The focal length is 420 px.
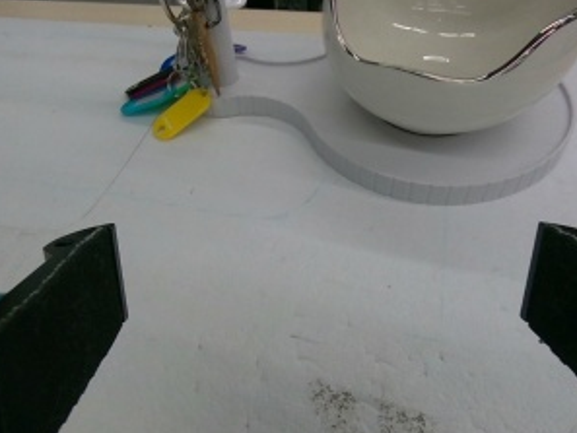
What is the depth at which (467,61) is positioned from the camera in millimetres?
272

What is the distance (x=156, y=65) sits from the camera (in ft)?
1.158

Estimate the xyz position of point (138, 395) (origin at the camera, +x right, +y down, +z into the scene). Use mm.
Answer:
(-66, 78, 181)

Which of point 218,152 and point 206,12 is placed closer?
point 206,12

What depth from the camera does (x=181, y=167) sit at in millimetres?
271

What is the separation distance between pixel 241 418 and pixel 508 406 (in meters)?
0.108

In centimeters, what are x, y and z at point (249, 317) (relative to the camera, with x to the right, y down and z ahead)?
(-1.9, 4.9, 20.2)

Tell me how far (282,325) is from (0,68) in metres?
0.357

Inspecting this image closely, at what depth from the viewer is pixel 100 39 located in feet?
1.272

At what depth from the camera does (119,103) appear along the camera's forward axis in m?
0.321

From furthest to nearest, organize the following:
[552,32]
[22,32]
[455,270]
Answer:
1. [22,32]
2. [455,270]
3. [552,32]

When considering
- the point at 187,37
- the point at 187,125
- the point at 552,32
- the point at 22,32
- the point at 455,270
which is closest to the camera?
the point at 552,32

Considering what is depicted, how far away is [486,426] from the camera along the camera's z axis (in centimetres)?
16.6

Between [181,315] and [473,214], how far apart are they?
0.536ft

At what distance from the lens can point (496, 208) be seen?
0.235 metres

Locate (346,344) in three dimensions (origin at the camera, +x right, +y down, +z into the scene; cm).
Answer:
(2.6, 5.8, 19.0)

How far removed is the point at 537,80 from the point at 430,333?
12.7 cm

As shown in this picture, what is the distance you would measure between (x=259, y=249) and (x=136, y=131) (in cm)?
14.1

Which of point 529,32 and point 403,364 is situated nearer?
point 403,364

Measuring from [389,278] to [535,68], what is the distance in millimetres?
116

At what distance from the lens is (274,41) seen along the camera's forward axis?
0.360 meters

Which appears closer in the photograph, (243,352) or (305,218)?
(243,352)

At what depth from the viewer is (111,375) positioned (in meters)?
0.187
